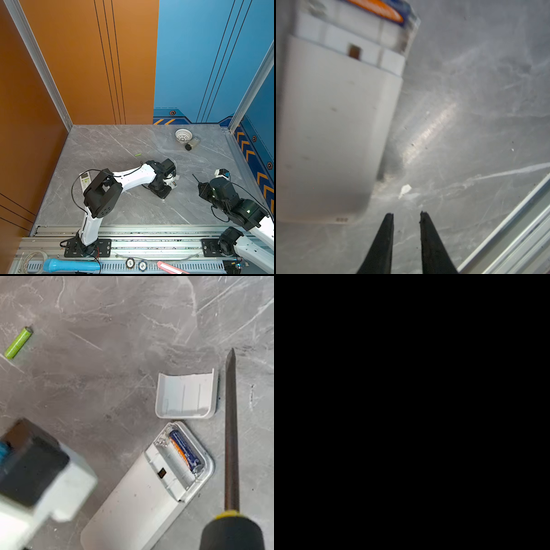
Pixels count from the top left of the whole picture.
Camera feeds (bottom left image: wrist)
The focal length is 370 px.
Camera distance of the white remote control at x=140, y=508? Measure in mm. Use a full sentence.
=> The white remote control at x=140, y=508 has a depth from the camera of 304mm.
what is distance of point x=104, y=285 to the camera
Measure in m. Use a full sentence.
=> In camera coordinates, point x=104, y=285 has a depth of 0.411m.
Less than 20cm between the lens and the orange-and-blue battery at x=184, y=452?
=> nope
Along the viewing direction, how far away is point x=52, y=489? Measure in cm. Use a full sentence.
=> Point x=52, y=489 is at a depth of 20.6cm.
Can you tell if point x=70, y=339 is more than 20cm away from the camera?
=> yep
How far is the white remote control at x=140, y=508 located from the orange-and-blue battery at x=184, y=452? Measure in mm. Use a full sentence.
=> The 3D distance between the white remote control at x=140, y=508 and the orange-and-blue battery at x=184, y=452 comes to 55mm.
